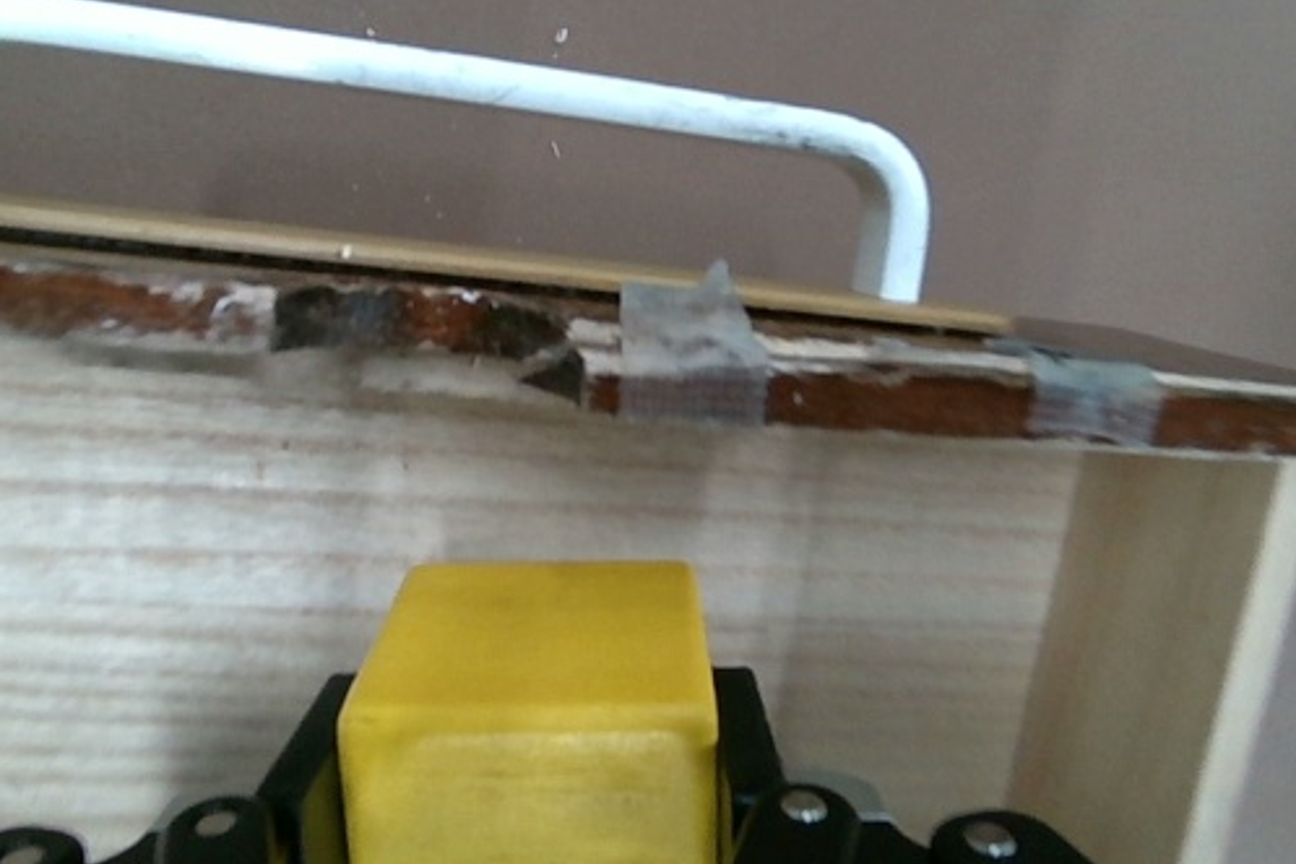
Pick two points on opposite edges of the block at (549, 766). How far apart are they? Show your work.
Real span ≈ 4.8 cm
Edges: (339, 766), (716, 766)
Span in pixels = 716 - 339 = 377 px
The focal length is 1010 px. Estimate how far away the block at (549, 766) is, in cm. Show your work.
Depth = focal length · real span / span in pixels = 1010 · 4.8 / 377 = 12.9 cm
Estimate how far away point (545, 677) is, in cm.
13.3
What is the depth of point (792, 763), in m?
0.229
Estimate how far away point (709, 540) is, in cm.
21.3
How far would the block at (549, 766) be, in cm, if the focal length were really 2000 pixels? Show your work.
Depth = focal length · real span / span in pixels = 2000 · 4.8 / 377 = 25.5 cm
